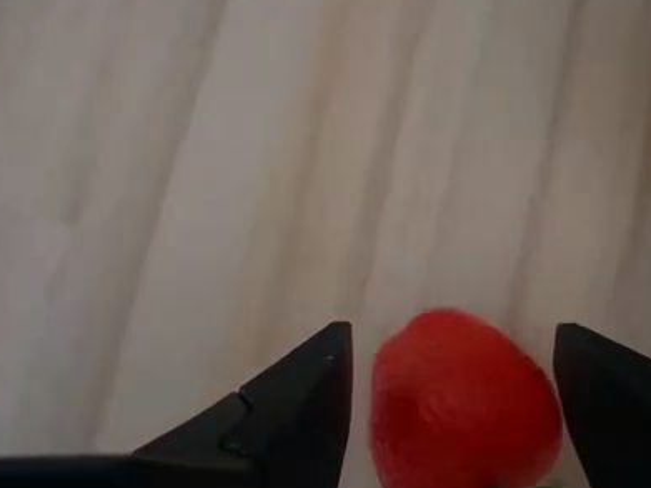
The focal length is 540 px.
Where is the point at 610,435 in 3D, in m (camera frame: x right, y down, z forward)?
(0.044, 0.030, 0.077)

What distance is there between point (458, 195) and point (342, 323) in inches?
1.91

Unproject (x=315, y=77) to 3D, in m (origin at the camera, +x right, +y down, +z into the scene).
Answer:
(-0.002, -0.044, 0.146)

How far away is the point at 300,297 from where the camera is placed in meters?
0.134

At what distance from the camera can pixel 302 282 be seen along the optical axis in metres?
0.135

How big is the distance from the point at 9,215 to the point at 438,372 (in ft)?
0.388

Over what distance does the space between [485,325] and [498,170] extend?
0.040m

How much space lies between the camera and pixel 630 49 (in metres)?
0.132

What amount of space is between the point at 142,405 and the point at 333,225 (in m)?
0.063

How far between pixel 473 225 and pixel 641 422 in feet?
0.226

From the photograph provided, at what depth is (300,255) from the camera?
0.137 metres

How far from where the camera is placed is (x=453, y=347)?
111 millimetres

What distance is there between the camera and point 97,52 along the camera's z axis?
0.158m

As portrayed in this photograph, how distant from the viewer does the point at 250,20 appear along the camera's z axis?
0.152 meters

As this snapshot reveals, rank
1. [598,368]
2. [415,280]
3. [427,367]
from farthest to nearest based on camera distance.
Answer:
[415,280]
[427,367]
[598,368]

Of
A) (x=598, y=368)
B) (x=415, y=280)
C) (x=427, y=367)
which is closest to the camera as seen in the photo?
(x=598, y=368)

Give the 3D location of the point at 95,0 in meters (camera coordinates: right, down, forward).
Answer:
(-0.063, -0.067, 0.162)

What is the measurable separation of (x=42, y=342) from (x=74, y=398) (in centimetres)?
1.7

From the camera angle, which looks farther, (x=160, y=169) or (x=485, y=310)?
(x=160, y=169)

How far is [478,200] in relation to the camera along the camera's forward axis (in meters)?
0.131

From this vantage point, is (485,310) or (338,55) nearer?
(485,310)

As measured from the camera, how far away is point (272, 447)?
0.204ft

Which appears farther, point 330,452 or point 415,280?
point 415,280
